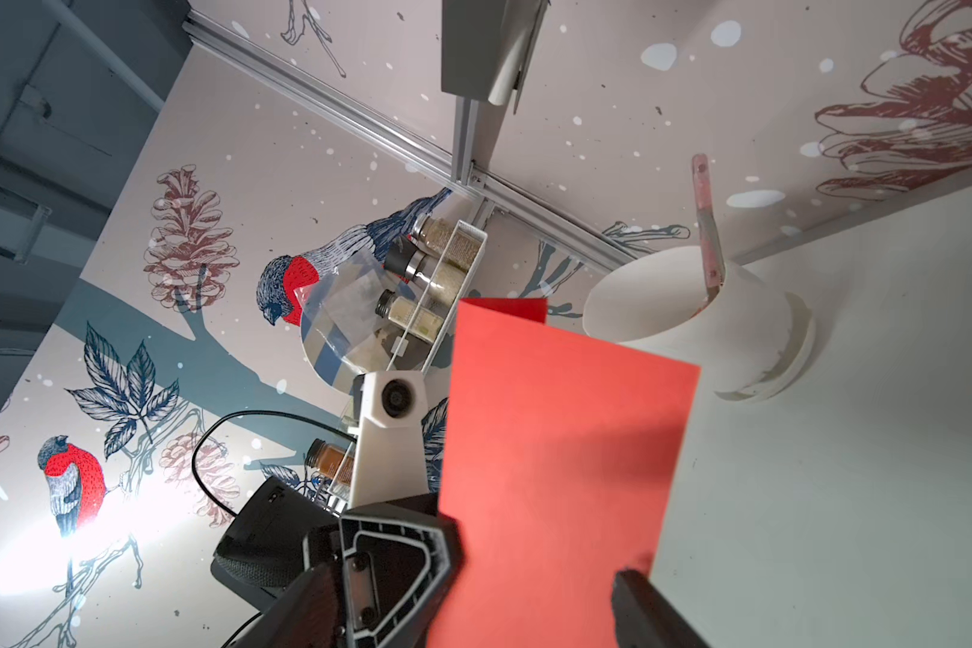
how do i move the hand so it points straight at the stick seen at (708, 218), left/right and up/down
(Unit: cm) The end effector points straight at the stick seen at (708, 218) after shifting 21.7 cm right and 2.8 cm up.
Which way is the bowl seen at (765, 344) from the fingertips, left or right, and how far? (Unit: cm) Centering the tool tip on the bowl seen at (765, 344) calls for a sideways translation of 26.9 cm right.
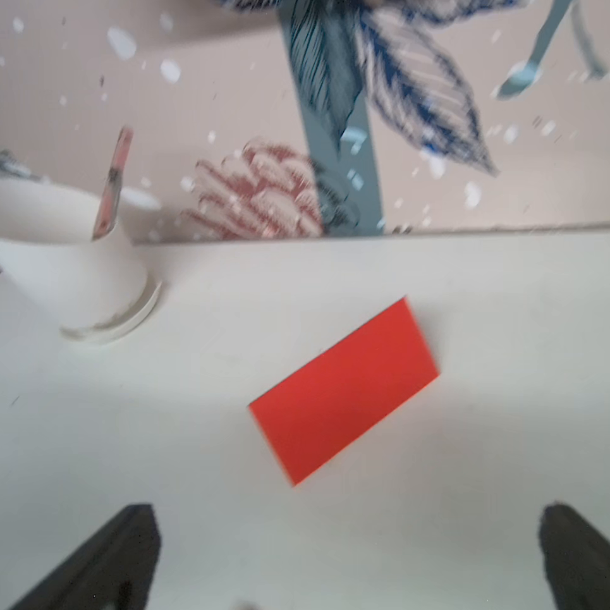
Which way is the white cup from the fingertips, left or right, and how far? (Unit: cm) Centering the tool tip on the white cup calls for a sideways translation of 27.6 cm left.
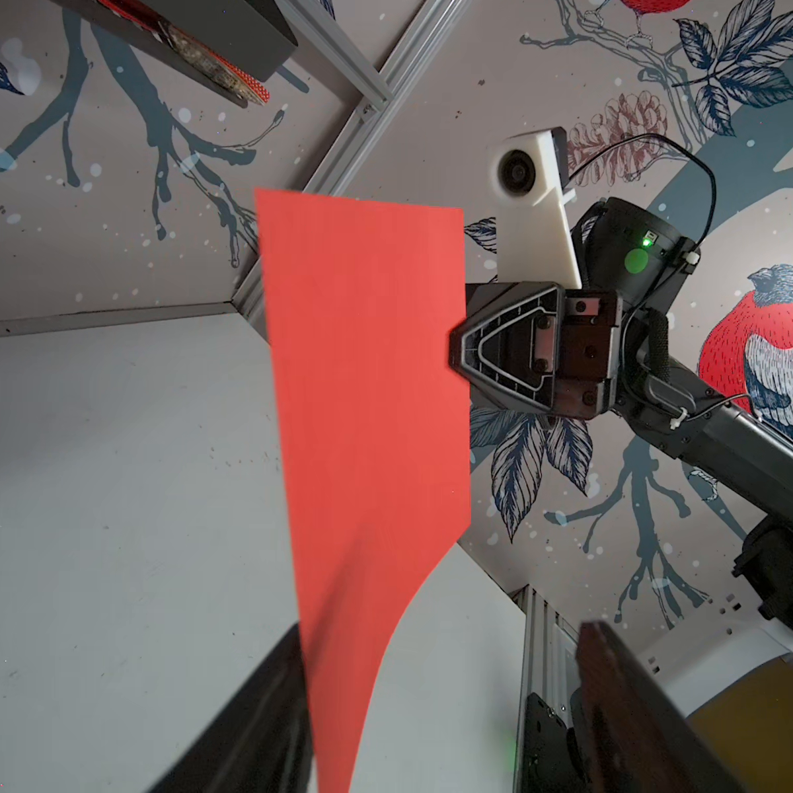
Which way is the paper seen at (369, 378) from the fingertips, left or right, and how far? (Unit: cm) Centering the tool tip on the paper seen at (369, 378) calls for a sideways translation of 2.2 cm left.
